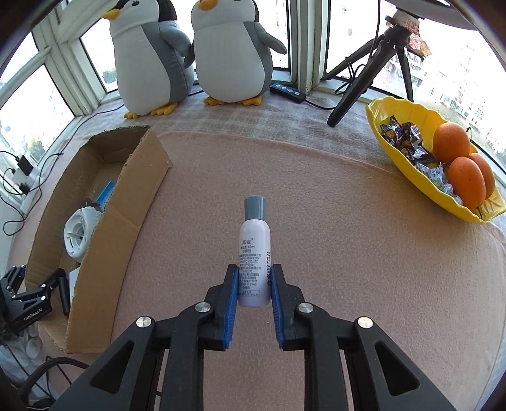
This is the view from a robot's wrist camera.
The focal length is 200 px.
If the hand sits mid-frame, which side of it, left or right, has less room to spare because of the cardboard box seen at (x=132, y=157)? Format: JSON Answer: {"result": "left"}
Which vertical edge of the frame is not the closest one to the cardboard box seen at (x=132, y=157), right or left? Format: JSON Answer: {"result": "right"}
